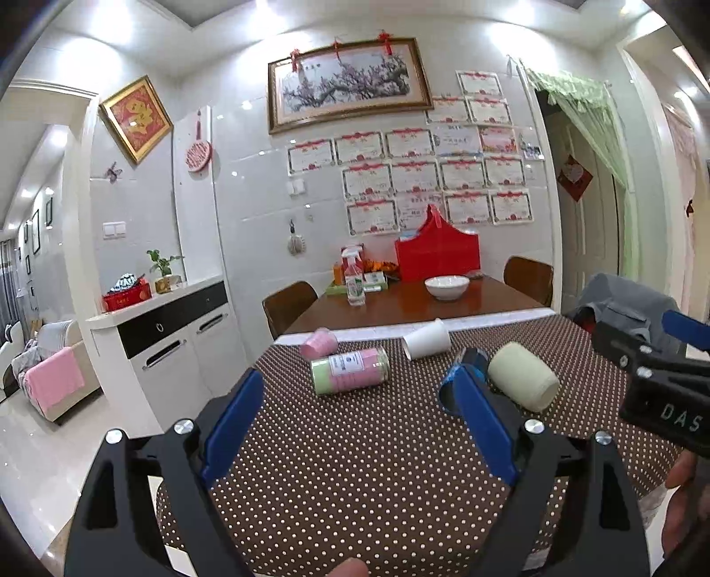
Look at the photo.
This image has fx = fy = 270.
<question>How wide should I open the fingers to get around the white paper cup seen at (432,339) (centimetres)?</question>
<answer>about 6.1 centimetres</answer>
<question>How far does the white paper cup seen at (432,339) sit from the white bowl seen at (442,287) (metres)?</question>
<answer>about 0.421 metres</answer>
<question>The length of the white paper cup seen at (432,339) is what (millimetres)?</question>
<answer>about 98 millimetres</answer>
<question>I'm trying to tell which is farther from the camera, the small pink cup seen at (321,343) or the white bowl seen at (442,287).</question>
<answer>the white bowl</answer>
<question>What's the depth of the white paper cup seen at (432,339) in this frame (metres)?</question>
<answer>about 0.539 metres</answer>
